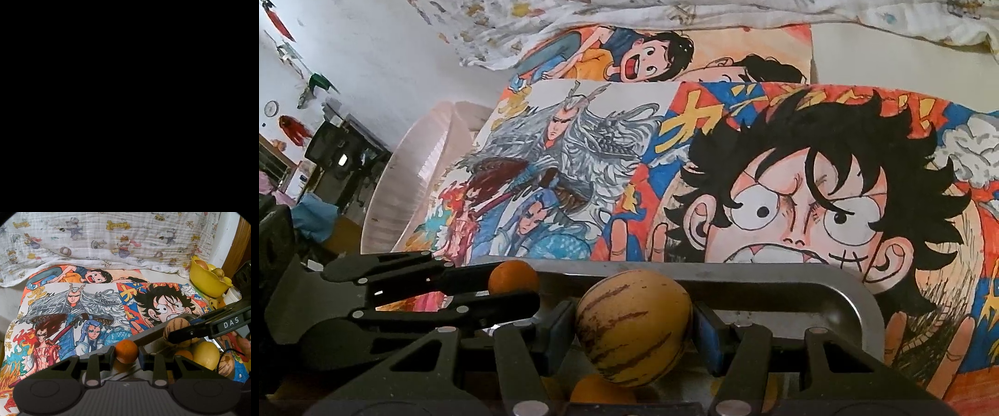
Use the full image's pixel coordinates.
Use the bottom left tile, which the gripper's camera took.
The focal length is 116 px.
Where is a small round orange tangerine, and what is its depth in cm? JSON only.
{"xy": [126, 351], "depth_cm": 14.3}
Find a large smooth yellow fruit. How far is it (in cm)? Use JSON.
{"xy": [206, 354], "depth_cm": 14.6}
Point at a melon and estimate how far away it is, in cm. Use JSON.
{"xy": [176, 325], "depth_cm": 17.5}
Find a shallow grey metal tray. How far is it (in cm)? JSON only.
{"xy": [151, 336], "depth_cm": 20.3}
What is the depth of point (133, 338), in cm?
19.1
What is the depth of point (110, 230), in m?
0.254
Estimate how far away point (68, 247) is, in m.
0.262
